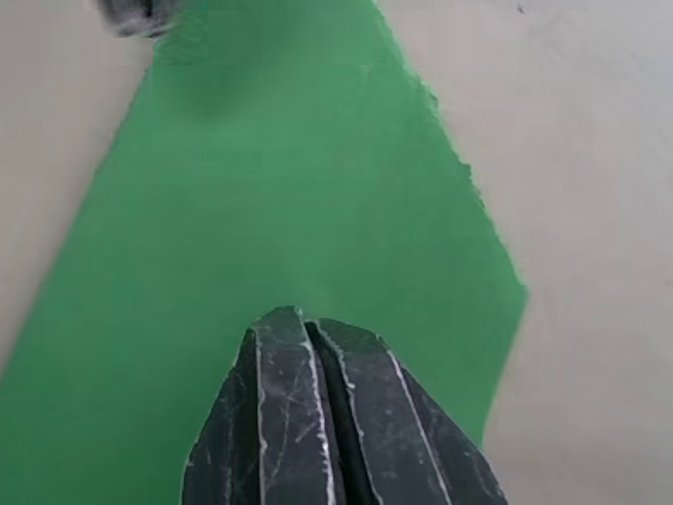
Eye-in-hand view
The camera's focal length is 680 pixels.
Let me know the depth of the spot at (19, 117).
4.2 inches
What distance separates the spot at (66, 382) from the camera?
3.9 inches
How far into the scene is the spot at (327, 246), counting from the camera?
4.3 inches
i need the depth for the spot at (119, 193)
4.3 inches
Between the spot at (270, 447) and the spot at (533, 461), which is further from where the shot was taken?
the spot at (533, 461)
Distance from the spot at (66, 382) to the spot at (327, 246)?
1.8 inches
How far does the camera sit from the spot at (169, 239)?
4.2 inches
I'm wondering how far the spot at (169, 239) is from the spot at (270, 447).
2.1 inches
